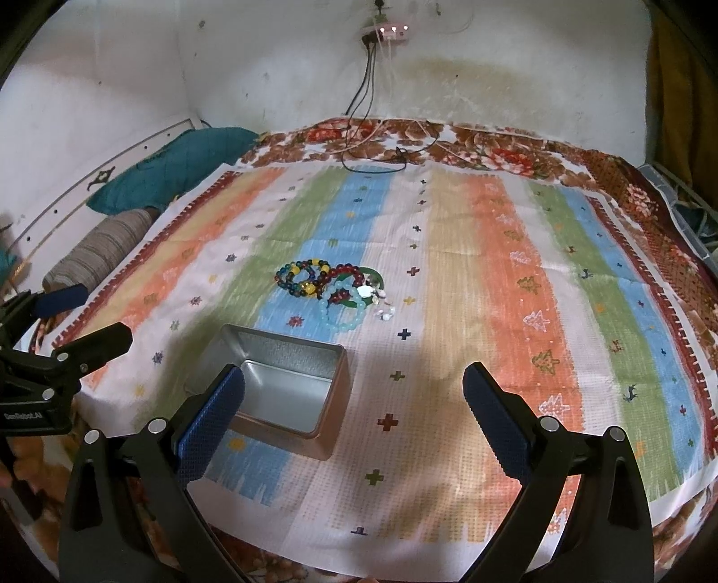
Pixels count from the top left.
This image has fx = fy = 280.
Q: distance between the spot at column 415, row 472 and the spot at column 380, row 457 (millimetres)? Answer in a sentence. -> The spot at column 415, row 472 and the spot at column 380, row 457 sit about 36 mm from each other.
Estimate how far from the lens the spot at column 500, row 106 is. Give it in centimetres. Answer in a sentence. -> The z-distance from the camera to the spot at column 500, row 106 is 74.6 cm.
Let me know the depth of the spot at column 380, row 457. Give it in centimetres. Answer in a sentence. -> The estimated depth of the spot at column 380, row 457 from the camera is 22.2 cm.
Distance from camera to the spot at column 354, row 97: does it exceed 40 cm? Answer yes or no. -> yes
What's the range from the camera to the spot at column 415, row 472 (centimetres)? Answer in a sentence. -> The spot at column 415, row 472 appears at a camera distance of 20.7 cm.
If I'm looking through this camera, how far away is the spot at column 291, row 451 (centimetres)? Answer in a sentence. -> Relative to the camera, the spot at column 291, row 451 sits at a depth of 22.9 cm.
